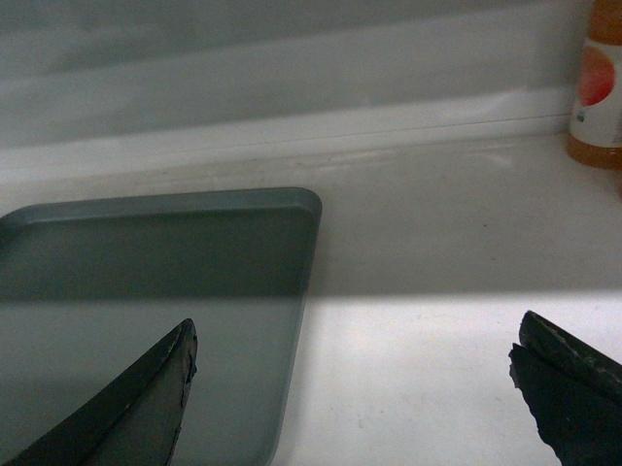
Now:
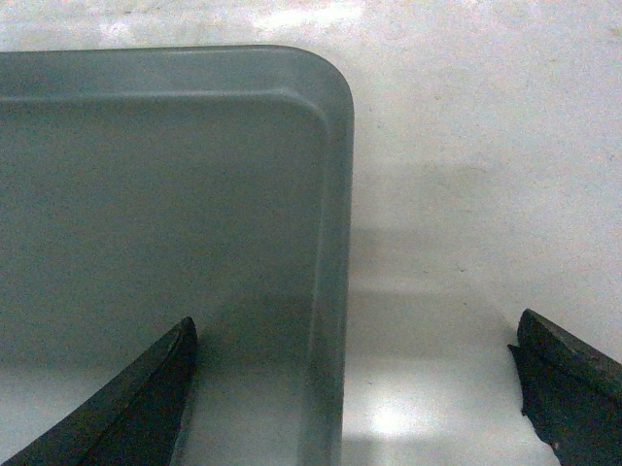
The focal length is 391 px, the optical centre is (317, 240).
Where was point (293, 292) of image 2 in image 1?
[283, 275]
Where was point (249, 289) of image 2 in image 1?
[266, 273]
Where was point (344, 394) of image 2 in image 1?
[298, 303]
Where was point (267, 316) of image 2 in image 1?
[272, 282]
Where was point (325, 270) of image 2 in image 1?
[295, 267]
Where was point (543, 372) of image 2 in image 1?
on the gripper
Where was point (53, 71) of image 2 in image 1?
[188, 202]
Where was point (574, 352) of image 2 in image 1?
on the gripper
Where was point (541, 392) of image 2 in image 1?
on the gripper
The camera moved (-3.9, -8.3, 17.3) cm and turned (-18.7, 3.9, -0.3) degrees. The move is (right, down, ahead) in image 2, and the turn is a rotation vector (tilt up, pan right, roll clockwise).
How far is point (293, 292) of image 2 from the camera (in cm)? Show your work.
In image 1: (283, 275)
Lens distortion: small
Corrected for the turn = (283, 275) rotated by (18.7, -3.9, 0.3) degrees = (255, 145)
Shift in y = 145 − 292 = -147 px
Pixels from centre = 145 − 240 = -95 px
Depth = (focal length × move down − pixels from centre × move ahead) / shift = (391 × (-8.3) − (-95) × 17.3) / (-147) = (-3245.3 − (-1643.5)) / (-147) = -1601.8 / (-147) = 10.9 cm
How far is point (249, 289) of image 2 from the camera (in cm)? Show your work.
In image 1: (266, 273)
Lens distortion: small
Corrected for the turn = (266, 273) rotated by (18.7, -3.9, 0.3) degrees = (237, 143)
Shift in y = 143 − 289 = -146 px
Pixels from centre = 143 − 240 = -97 px
Depth = (focal length × move down − pixels from centre × move ahead) / shift = (391 × (-8.3) − (-97) × 17.3) / (-146) = (-3245.3 − (-1678.1)) / (-146) = -1567.2 / (-146) = 10.7 cm
